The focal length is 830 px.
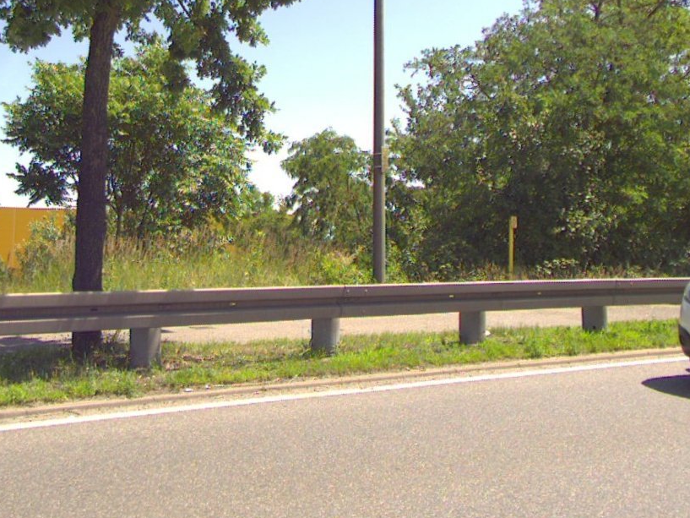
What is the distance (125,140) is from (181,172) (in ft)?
8.35

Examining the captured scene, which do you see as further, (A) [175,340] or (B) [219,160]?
(B) [219,160]

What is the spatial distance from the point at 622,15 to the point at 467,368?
35.5 ft

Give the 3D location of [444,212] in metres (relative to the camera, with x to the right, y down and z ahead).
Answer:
(2.06, -0.98, 18.76)

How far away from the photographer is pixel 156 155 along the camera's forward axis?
2021cm

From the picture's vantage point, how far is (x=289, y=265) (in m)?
14.2

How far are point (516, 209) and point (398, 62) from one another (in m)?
5.78

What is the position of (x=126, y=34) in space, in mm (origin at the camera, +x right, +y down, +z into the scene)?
(-2572, -2561, 9486)

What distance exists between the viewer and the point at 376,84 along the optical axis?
13.7m

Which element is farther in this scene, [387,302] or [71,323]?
[387,302]

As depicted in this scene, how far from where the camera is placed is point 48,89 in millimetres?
15846

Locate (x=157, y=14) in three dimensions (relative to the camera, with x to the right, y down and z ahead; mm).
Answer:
(-1717, -2163, 7417)

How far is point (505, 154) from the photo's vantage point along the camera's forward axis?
1838 centimetres

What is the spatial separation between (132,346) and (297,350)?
1710mm

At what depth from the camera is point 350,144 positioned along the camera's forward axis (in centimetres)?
3715

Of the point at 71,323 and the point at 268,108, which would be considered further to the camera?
the point at 268,108

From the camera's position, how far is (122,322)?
6.64m

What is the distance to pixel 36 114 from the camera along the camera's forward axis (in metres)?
17.4

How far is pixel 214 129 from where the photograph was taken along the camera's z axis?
60.6ft

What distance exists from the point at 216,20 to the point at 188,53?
674 millimetres

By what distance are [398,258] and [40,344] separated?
357 inches

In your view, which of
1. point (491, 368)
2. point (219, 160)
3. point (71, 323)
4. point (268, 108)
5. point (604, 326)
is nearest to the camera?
point (71, 323)

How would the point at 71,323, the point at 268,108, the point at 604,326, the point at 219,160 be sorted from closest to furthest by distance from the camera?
the point at 71,323, the point at 268,108, the point at 604,326, the point at 219,160
